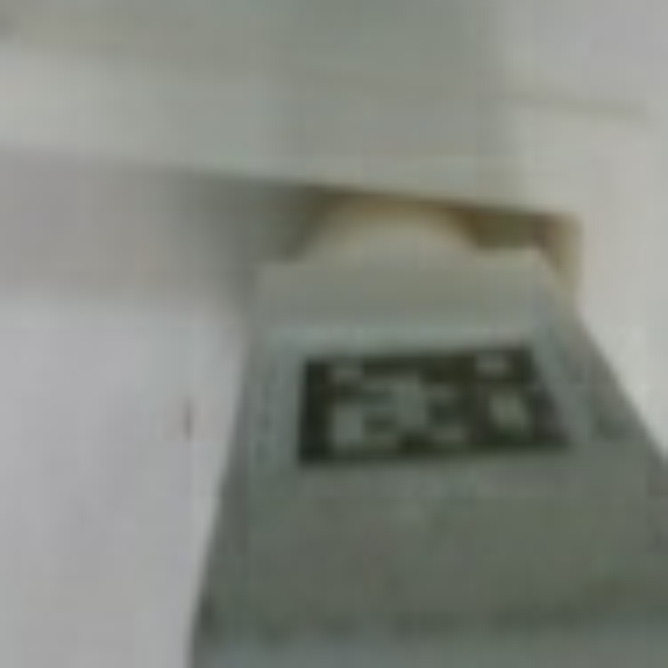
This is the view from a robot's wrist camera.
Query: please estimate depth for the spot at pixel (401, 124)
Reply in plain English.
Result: The spot at pixel (401, 124) sits about 11.9 centimetres away.
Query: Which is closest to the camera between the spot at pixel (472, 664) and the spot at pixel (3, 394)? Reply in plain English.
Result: That's the spot at pixel (472, 664).
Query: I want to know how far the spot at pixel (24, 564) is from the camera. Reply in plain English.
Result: The camera is 15.5 centimetres from the spot at pixel (24, 564).
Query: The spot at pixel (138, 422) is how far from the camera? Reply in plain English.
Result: Somewhere near 15.1 centimetres.
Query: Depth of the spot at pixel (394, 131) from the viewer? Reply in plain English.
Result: Around 11.9 centimetres.
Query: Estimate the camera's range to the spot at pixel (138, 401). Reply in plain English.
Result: It's roughly 15.1 centimetres from the lens.
